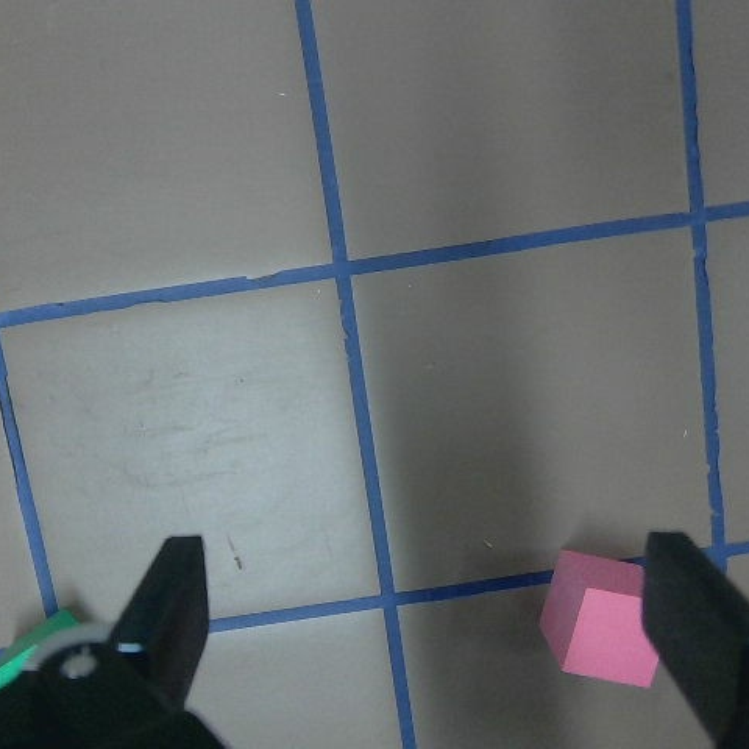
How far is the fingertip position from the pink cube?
My estimate: 35.4 centimeters.
